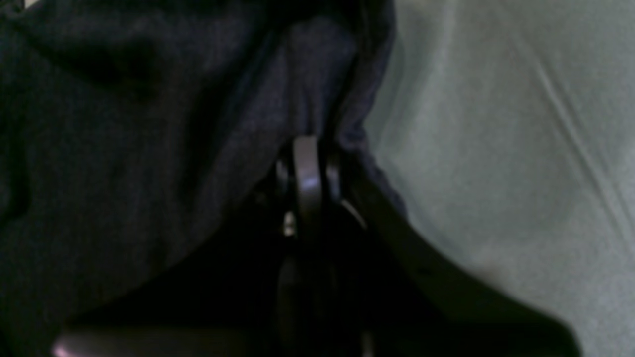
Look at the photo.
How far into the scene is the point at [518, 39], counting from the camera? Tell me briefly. The camera is separated from the point at [518, 39] by 4.1 inches.
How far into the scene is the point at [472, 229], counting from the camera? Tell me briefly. The camera is separated from the point at [472, 229] by 4.1 inches.
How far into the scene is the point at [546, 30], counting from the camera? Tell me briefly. The camera is separated from the point at [546, 30] by 4.0 inches.
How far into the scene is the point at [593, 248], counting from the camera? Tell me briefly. The camera is separated from the point at [593, 248] by 3.7 inches.
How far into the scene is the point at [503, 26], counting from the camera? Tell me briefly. The camera is separated from the point at [503, 26] by 4.1 inches.
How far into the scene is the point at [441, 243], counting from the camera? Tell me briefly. The camera is separated from the point at [441, 243] by 4.2 inches.
